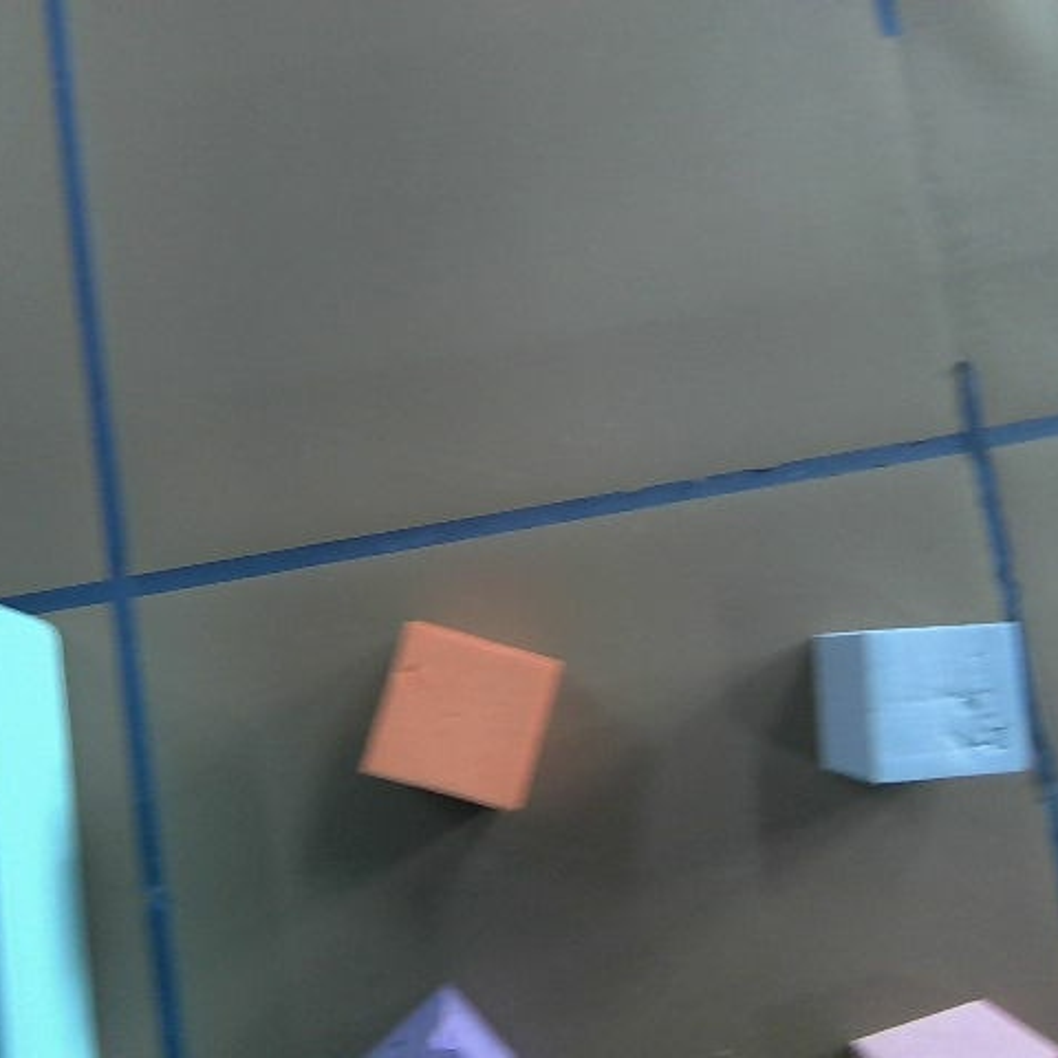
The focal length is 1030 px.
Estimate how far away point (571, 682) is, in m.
0.461
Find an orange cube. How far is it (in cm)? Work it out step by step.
Position in the image: (466, 704)
Endpoints: (385, 694), (542, 739)
Size in pixels = sqrt((542 - 385)^2 + (739 - 694)^2) = 163 px
Physical size ≈ 6.4 cm
Distance from the camera = focal length * physical size / size in pixels = 1030 * 6.4 / 163 = 40.4 cm
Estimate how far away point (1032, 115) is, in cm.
50.2
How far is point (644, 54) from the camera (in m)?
0.498
